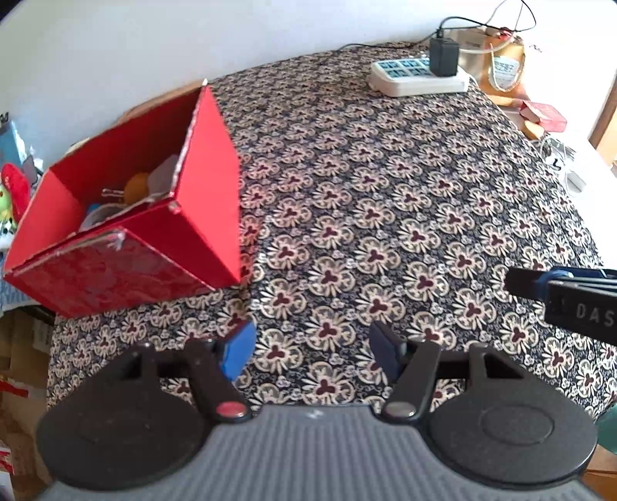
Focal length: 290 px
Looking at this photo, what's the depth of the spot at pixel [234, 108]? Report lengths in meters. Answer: It's roughly 0.457 meters from the lens.
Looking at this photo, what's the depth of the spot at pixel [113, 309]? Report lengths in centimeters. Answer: Looks like 27.8 centimeters.
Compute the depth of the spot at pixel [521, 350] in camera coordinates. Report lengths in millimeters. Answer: It's about 203 millimeters away.
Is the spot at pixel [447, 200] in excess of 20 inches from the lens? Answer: No
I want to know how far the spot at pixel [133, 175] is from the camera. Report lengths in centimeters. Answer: It's 34.1 centimeters away.
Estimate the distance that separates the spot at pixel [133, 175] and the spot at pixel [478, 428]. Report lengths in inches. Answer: 17.7 inches or so.
